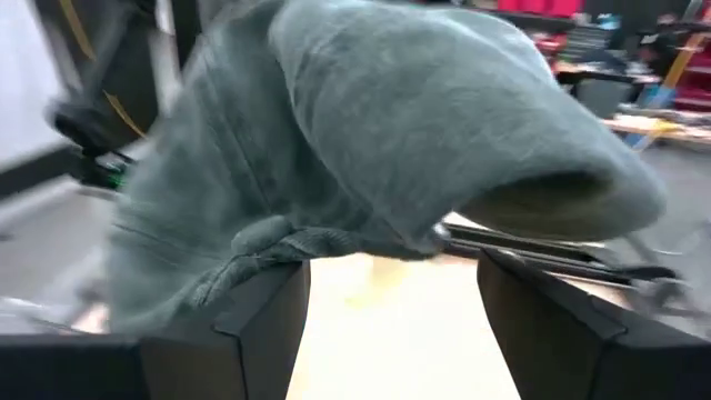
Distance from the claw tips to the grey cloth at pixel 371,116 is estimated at 4.5cm.
